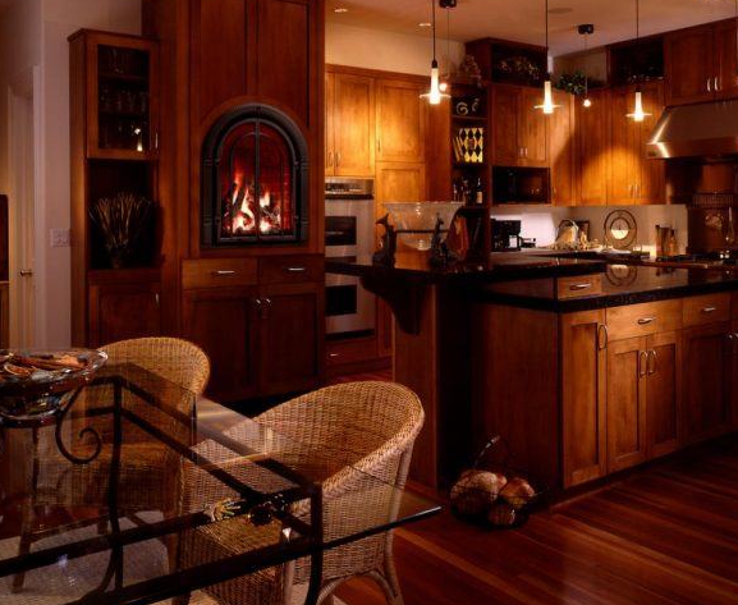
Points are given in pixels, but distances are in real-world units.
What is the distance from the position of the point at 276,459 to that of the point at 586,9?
16.9 ft

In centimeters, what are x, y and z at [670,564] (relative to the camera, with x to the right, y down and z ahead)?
(107, 93, 279)

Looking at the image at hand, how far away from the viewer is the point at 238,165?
494 centimetres

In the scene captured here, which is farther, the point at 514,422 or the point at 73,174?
the point at 73,174

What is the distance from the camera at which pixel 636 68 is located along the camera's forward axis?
6.91 meters

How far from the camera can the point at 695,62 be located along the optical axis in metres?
6.32

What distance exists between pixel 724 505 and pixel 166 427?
248 centimetres

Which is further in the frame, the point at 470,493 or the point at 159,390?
the point at 470,493

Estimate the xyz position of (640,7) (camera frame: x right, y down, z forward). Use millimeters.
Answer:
(2023, -2204, 5712)

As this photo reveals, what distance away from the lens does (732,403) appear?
403cm

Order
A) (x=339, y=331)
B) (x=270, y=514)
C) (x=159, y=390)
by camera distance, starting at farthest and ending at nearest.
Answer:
(x=339, y=331) → (x=159, y=390) → (x=270, y=514)

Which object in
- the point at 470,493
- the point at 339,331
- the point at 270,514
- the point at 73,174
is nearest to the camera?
the point at 270,514

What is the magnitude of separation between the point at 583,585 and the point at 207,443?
1.50 metres

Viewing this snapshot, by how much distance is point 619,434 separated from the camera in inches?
137

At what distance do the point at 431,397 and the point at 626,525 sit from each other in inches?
37.2

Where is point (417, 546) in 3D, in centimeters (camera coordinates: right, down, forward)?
(18, 92, 298)

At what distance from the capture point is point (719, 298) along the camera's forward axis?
392cm

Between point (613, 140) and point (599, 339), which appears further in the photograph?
point (613, 140)

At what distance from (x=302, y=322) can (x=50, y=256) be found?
1.66 meters

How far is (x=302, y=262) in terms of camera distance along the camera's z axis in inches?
204

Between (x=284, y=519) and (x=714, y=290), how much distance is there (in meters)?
3.11

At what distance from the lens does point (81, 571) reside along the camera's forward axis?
134 cm

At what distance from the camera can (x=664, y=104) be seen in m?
6.56
